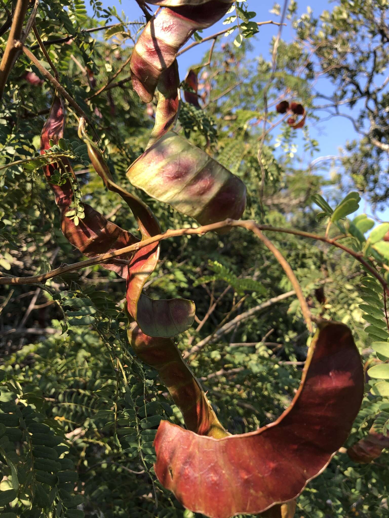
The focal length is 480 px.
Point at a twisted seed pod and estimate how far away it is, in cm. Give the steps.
Pixel: (143, 262)
Endpoints: (81, 117), (171, 335)
Apparent span = sqrt((171 - 81)**2 + (335 - 117)**2) = 236 px
Actual span ~ 9.1 cm
Depth = focal length * actual span / apparent span = 480 * 9.1 / 236 = 18.5 cm
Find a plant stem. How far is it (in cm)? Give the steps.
Pixel: (288, 273)
Endpoints: (254, 224), (311, 332)
Apparent span = sqrt((311 - 254)**2 + (332 - 224)**2) = 122 px
Actual span ~ 3.7 cm
Depth = focal length * actual span / apparent span = 480 * 3.7 / 122 = 14.6 cm
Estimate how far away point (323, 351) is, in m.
0.149
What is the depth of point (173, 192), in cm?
16.8
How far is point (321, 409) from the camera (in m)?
0.152
